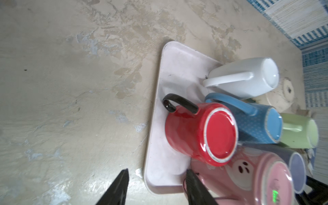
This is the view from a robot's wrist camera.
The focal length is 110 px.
the tray at (177, 71) distance (gripper tips): 0.176 metres
